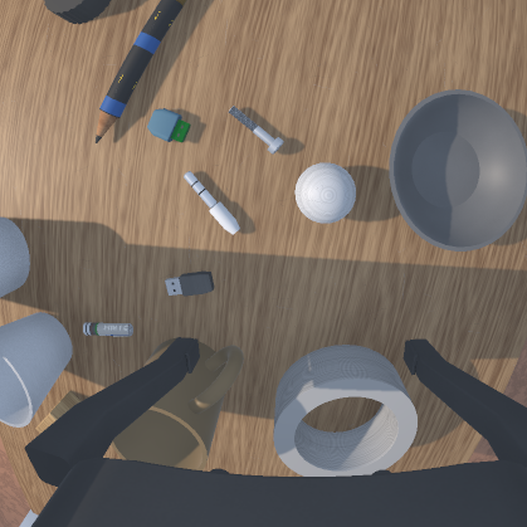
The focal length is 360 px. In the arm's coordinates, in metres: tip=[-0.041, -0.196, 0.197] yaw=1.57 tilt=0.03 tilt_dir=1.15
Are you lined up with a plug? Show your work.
Plug: at (214, 206)
Going straight down, the gripper lands at: (298, 284)
Gap right in the picture ≈ -0.056 m
Gap up in the picture ≈ 0.057 m
Picture right, in the arm's axes = (cos(yaw), sin(yaw)) = (cos(1.57), sin(1.57)) = (0.001, 1.000)
Picture up, in the arm's axes = (-sin(yaw), cos(yaw)) = (-1.000, 0.001)
Move = gap right × picture right + gap up × picture up = -0.056 × (0.001, 1.000) + 0.057 × (-1.000, 0.001) = (-0.057, -0.056) m
Target = tip + move = (-0.041, -0.196) + (-0.057, -0.056) = (-0.098, -0.252) m
Distance to move = √((-0.057)² + (-0.056)²) = 0.080 m
Lined up (within 0.02 m)? 0.080 ≥ 0.02, so no
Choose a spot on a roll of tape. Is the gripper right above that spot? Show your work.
Roll of tape: at (336, 381)
Going straight down, the gripper lands at: (298, 284)
Gap right in the picture ≈ 0.024 m
Gap up in the picture ≈ -0.051 m
Picture right, in the arm's axes = (cos(yaw), sin(yaw)) = (cos(1.57), sin(1.57)) = (0.001, 1.000)
Picture up, in the arm's axes = (-sin(yaw), cos(yaw)) = (-1.000, 0.001)
Move = gap right × picture right + gap up × picture up = 0.024 × (0.001, 1.000) + (-0.051) × (-1.000, 0.001) = (0.051, 0.024) m
Target = tip + move = (-0.041, -0.196) + (0.051, 0.024) = (0.010, -0.172) m
Distance to move = √(0.051² + 0.024²) = 0.056 m
Lined up (within 0.02 m)? 0.056 ≥ 0.02, so no
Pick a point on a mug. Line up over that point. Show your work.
Mug: at (179, 404)
Going straight down, the gripper lands at: (298, 284)
Gap right in the picture ≈ -0.071 m
Gap up in the picture ≈ -0.050 m
Picture right, in the arm's axes = (cos(yaw), sin(yaw)) = (cos(1.57), sin(1.57)) = (0.001, 1.000)
Picture up, in the arm's axes = (-sin(yaw), cos(yaw)) = (-1.000, 0.001)
Move = gap right × picture right + gap up × picture up = -0.071 × (0.001, 1.000) + (-0.050) × (-1.000, 0.001) = (0.050, -0.071) m
Target = tip + move = (-0.041, -0.196) + (0.050, -0.071) = (0.009, -0.267) m
Distance to move = √(0.050² + (-0.071)²) = 0.087 m
Already lined up (within 0.02 m)? 0.087 ≥ 0.02, so no
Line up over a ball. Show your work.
Ball: at (325, 193)
Going straight down, the gripper lands at: (298, 284)
Gap right in the picture ≈ 0.014 m
Gap up in the picture ≈ 0.068 m
Picture right, in the arm's axes = (cos(yaw), sin(yaw)) = (cos(1.57), sin(1.57)) = (0.001, 1.000)
Picture up, in the arm's axes = (-sin(yaw), cos(yaw)) = (-1.000, 0.001)
Move = gap right × picture right + gap up × picture up = 0.014 × (0.001, 1.000) + 0.068 × (-1.000, 0.001) = (-0.068, 0.014) m
Target = tip + move = (-0.041, -0.196) + (-0.068, 0.014) = (-0.109, -0.182) m
Distance to move = √((-0.068)² + 0.014²) = 0.069 m
Already lined up (within 0.02 m)? 0.069 ≥ 0.02, so no
